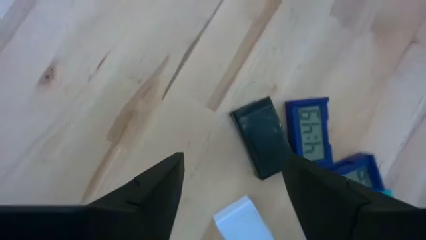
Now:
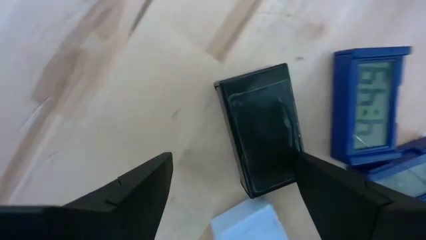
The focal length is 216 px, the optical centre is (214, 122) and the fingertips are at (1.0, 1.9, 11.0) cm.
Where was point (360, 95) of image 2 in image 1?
[302, 127]
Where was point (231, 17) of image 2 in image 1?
[220, 85]
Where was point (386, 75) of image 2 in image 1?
[317, 114]
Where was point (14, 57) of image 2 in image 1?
[99, 117]
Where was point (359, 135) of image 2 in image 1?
[307, 153]
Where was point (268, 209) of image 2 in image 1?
[249, 202]
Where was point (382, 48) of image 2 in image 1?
[312, 99]
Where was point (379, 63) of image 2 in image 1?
[312, 107]
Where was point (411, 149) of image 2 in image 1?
[347, 161]
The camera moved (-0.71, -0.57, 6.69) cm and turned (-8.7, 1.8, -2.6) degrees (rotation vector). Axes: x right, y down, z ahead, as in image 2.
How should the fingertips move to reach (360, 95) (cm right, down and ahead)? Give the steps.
In image 1: (302, 127)
Lens distortion: small
With the camera's turn undone = (302, 127) rotated by (8.7, -1.8, 2.6) degrees = (295, 98)
Parallax in x = 295 − 360 = -65 px
Pixels from centre = 295 − 214 = 81 px
Depth = (focal length × move right − pixels from centre × move ahead) ÷ parallax = (216 × (-0.71) − 81 × 6.69) ÷ (-65) = (-153.36 − 541.89) ÷ (-65) = -695.25 ÷ (-65) = 10.7 cm
Right of the camera = (x − centre x) × depth ÷ focal length = (360 − 214) × 10.7 ÷ 216 = 7.2 cm
Down from the camera = (y − centre y) × depth ÷ focal length = (95 − 122) × 10.7 ÷ 216 = -1.3 cm
From the fingertips = (right, down, depth) − fingertips = (7.2, -1.3, 10.7) − (1.0, 1.9, 11.0) = (6.2, -3.2, -0.3) cm
Between the fingers? no
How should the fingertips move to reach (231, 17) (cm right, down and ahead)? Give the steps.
In image 1: (220, 85)
Lens distortion: small
With the camera's turn undone = (220, 85) rotated by (8.7, -1.8, 2.6) degrees = (216, 50)
Parallax in y = 50 − 17 = 33 px
Pixels from centre = 50 − 122 = -72 px
Depth = (focal length × move down − pixels from centre × move ahead) ÷ parallax = (216 × (-0.57) − (-72) × 6.69) ÷ 33 = (-123.12 − (-481.68)) ÷ 33 = 358.56 ÷ 33 = 10.9 cm
Right of the camera = (x − centre x) × depth ÷ focal length = (231 − 214) × 10.9 ÷ 216 = 0.9 cm
Down from the camera = (y − centre y) × depth ÷ focal length = (17 − 122) × 10.9 ÷ 216 = -5.3 cm
From the fingertips = (right, down, depth) − fingertips = (0.9, -5.3, 10.9) − (1.0, 1.9, 11.0) = (-0.1, -7.2, -0.1) cm
Between the fingers? no
